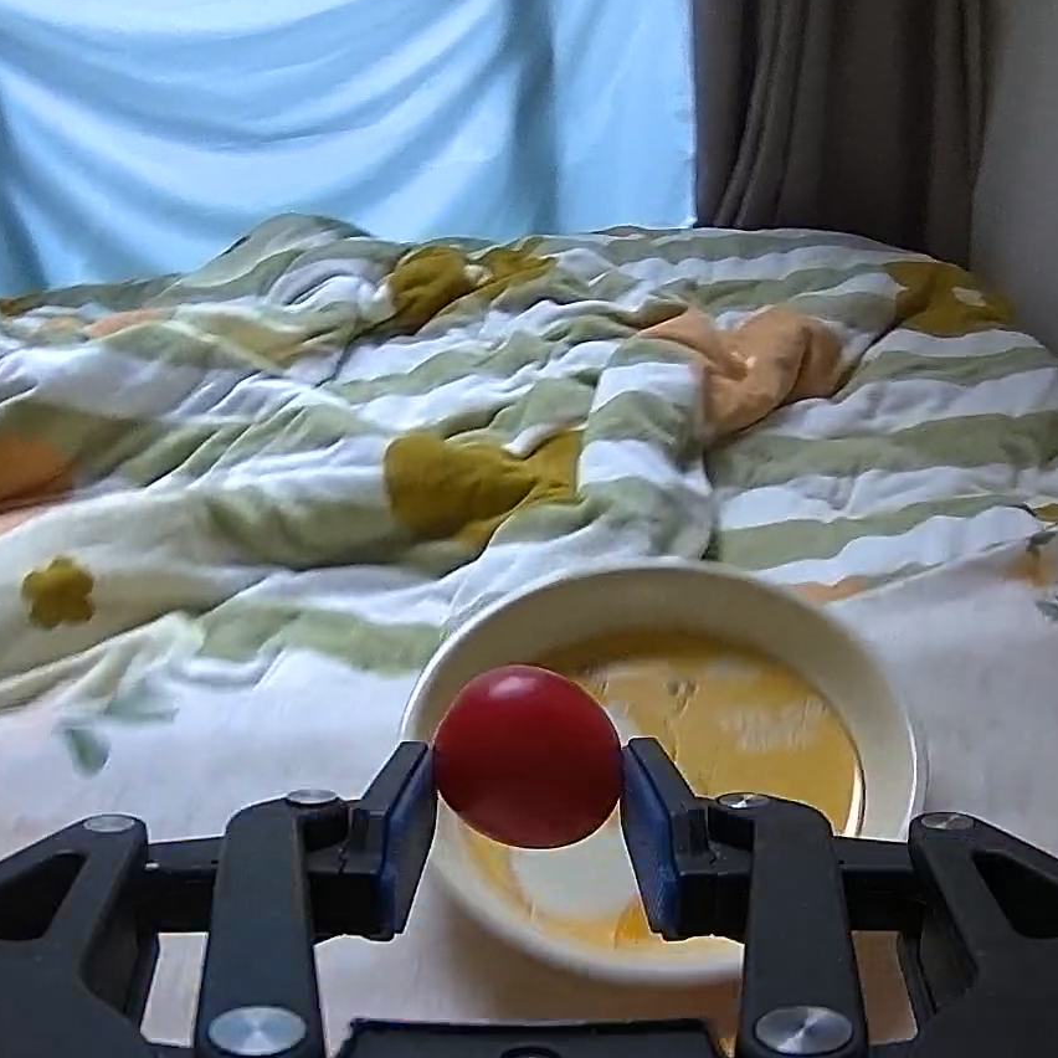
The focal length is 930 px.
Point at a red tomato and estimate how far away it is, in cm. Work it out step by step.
Position in the image: (527, 756)
Opposite edges: (527, 666), (527, 848)
Size in pixels = 848 - 666 = 182 px
Physical size: about 3.0 cm
Depth = focal length * physical size / size in pixels = 930 * 3.0 / 182 = 15.3 cm
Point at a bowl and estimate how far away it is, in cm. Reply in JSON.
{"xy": [884, 719], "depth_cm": 34.2}
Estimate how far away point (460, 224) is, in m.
1.475
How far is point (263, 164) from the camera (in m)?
1.364
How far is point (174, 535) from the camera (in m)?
0.738
